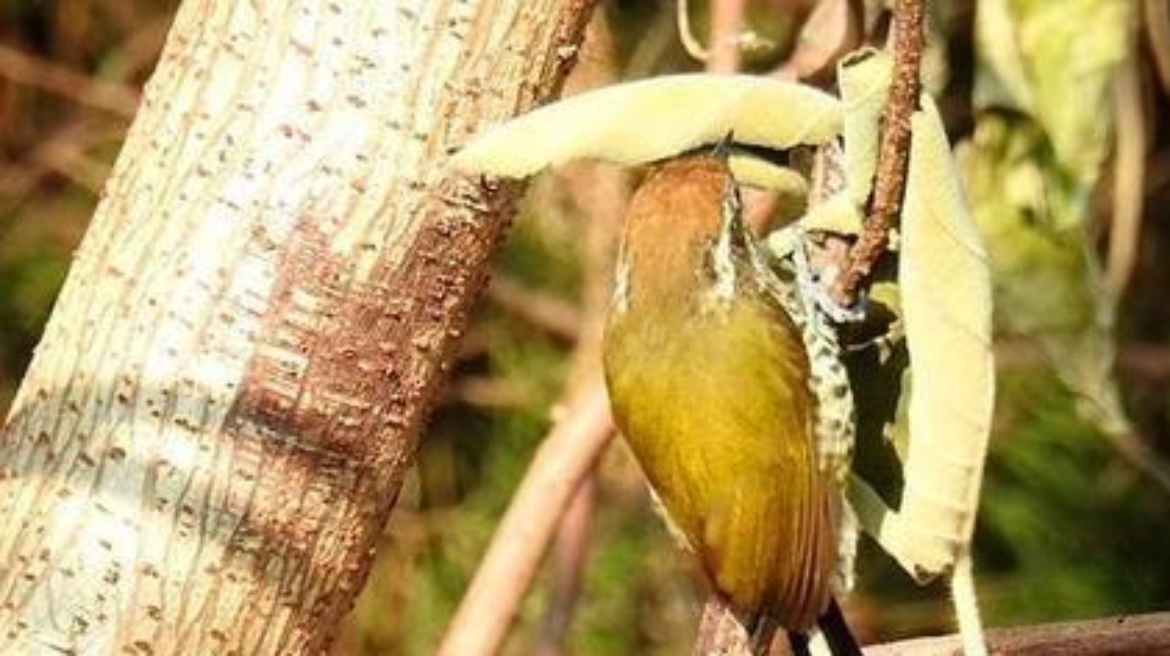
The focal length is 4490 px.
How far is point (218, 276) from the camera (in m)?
0.777
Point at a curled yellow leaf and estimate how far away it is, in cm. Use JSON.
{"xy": [654, 123], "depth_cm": 72.1}
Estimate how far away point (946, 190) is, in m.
0.699
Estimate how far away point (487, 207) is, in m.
0.784
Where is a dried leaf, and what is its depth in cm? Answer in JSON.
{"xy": [935, 368], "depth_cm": 69.8}
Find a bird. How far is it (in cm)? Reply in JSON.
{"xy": [737, 418], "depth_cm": 74.5}
